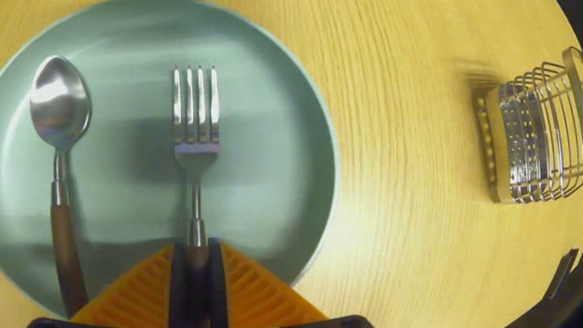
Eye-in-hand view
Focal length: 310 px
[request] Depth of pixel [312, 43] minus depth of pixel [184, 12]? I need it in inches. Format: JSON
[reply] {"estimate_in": 1.4}
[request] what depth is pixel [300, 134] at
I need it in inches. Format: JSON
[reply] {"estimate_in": 6.2}
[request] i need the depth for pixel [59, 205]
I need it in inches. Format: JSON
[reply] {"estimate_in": 4.6}
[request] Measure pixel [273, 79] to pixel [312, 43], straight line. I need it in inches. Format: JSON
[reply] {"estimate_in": 1.9}
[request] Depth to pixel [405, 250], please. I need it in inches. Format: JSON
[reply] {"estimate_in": 6.5}
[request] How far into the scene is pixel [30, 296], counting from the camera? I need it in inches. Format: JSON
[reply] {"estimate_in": 3.8}
